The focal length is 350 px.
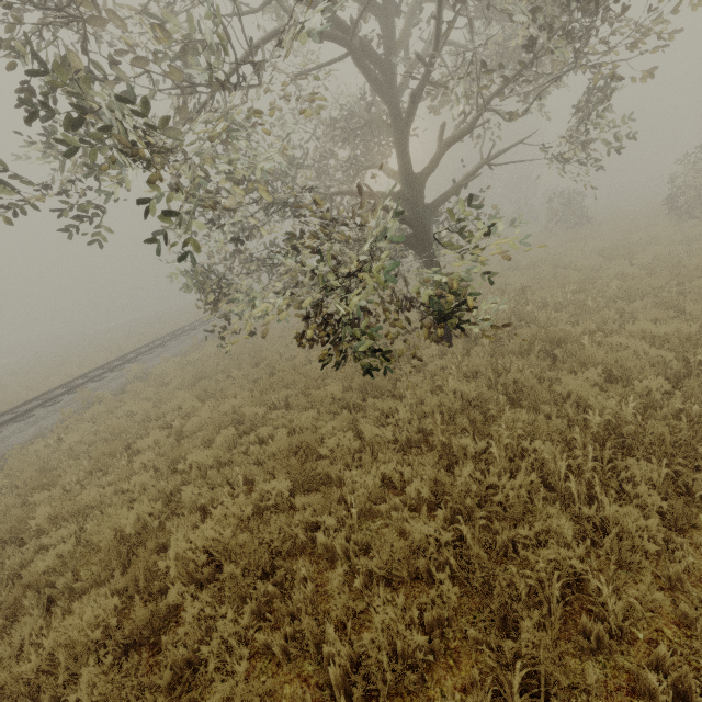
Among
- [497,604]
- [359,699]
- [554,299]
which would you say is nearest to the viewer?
[359,699]

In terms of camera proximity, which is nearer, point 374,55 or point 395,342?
point 374,55

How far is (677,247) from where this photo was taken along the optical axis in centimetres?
1289

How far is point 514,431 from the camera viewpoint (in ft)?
16.6

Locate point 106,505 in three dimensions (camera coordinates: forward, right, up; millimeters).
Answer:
(6340, -4408, -2784)

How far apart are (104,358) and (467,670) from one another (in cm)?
2559

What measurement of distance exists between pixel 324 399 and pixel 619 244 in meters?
15.9

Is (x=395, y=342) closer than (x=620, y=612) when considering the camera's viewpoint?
No

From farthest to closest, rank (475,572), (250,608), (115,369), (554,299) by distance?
(115,369)
(554,299)
(250,608)
(475,572)

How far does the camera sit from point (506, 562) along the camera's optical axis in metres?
3.89

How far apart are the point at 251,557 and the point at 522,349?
6520mm

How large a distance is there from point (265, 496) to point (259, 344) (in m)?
9.54

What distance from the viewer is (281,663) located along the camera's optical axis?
3512mm

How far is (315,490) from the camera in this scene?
19.2 feet

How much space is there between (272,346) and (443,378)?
27.1 ft

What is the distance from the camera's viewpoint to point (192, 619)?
3689 millimetres

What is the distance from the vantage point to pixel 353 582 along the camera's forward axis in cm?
412

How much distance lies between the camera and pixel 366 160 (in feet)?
42.0

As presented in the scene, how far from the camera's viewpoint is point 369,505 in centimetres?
500

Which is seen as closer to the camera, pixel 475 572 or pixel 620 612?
pixel 620 612

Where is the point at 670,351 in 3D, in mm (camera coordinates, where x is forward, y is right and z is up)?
(6574, 5989, -10)

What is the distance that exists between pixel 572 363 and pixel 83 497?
370 inches
